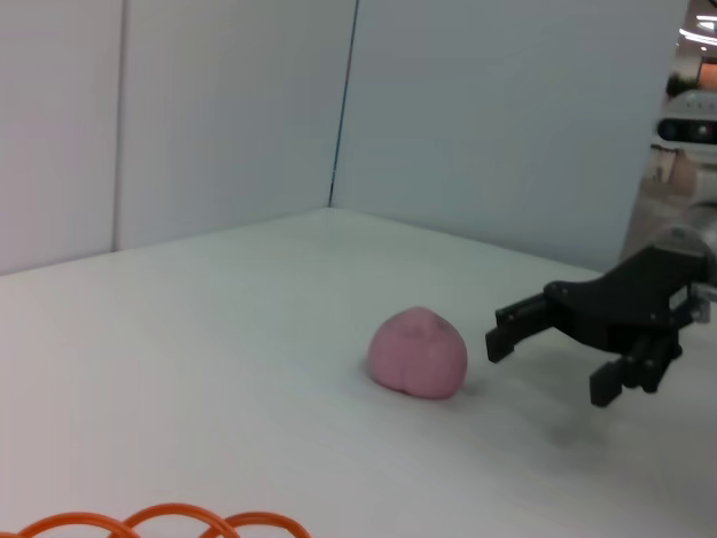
[request] How far off is point x=162, y=170 from whoever took this picture?
[reply] roughly 61.3cm
[request] Find the depth of point x=87, y=160.
[reply] roughly 54.5cm
[request] Give the 3D distance separating point x=87, y=160 and point x=677, y=508.
[reply] roughly 46.3cm
[request] What's the distance to point x=589, y=65 from the camera position?
[reply] roughly 73.2cm
[request] depth of point x=677, y=508
[reply] roughly 34.5cm
[request] Find which of point x=241, y=407 and point x=607, y=73 lies farther from the camera.
[reply] point x=607, y=73
